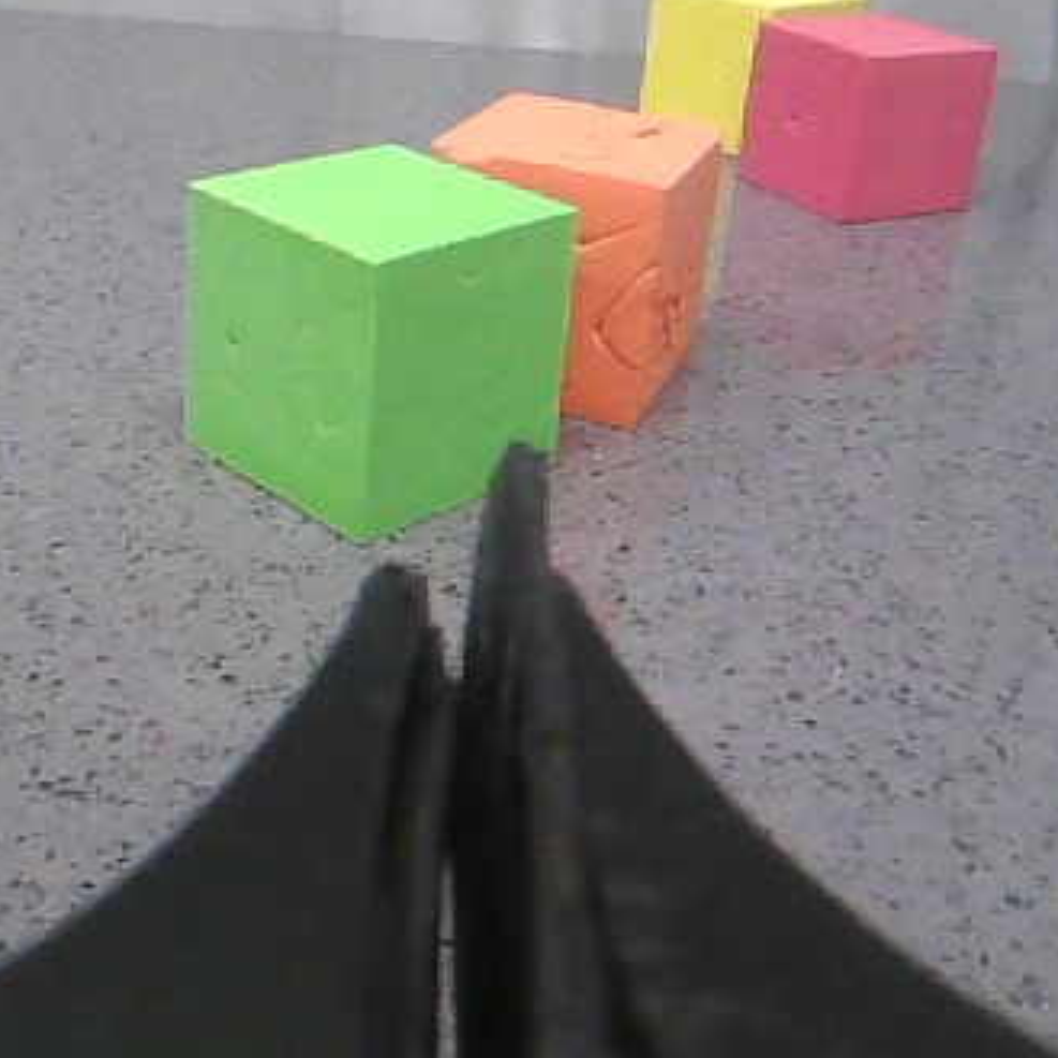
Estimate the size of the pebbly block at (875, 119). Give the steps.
True size ≈ 8.3 cm
Endpoints: (749, 100), (985, 136)
Size in pixels = sqrt((985 - 749)^2 + (136 - 100)^2) = 239 px
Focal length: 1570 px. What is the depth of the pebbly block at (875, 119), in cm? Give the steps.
Distance from the camera = focal length * true size / size in pixels = 1570 * 8.3 / 239 = 54.5 cm
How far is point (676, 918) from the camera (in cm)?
7.3
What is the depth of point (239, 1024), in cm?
6.2
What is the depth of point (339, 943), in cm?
6.9
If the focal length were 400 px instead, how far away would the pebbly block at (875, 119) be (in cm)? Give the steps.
Distance from the camera = focal length * true size / size in pixels = 400 * 8.3 / 239 = 13.9 cm
